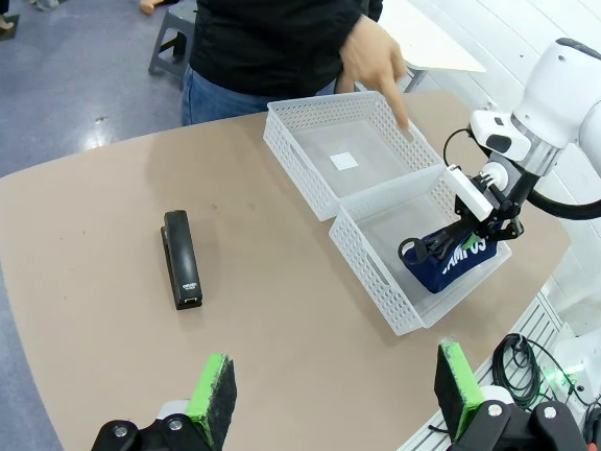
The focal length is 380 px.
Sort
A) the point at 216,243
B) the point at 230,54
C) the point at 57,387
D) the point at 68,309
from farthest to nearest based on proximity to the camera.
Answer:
the point at 230,54
the point at 216,243
the point at 68,309
the point at 57,387

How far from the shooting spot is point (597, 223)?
1.610 meters

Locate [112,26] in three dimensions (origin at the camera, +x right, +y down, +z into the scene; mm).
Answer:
(-1285, -1366, 2104)

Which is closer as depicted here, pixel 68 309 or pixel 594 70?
pixel 594 70

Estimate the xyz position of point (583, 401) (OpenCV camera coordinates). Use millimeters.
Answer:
(752, 457, 718)

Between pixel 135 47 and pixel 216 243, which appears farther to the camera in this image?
pixel 135 47

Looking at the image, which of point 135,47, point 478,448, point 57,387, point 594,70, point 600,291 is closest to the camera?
point 478,448

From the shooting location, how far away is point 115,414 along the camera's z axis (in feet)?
1.122

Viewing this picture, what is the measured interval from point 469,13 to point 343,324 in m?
2.225

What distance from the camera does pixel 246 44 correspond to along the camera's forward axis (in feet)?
2.036

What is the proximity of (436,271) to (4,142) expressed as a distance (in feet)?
6.312

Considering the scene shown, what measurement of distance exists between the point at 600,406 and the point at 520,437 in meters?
1.174

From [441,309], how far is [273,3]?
49.1cm

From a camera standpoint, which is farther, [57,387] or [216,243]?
[216,243]

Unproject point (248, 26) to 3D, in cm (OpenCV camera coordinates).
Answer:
(-9.0, -33.9, 57.9)

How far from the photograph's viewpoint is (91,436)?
1.041ft

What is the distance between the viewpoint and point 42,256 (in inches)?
15.85

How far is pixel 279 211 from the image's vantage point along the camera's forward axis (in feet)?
1.882

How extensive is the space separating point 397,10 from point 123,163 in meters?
1.333

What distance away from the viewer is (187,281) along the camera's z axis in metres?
0.418

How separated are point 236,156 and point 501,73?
196.9cm

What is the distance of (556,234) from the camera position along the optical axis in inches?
34.77

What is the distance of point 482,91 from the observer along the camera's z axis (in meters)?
2.030
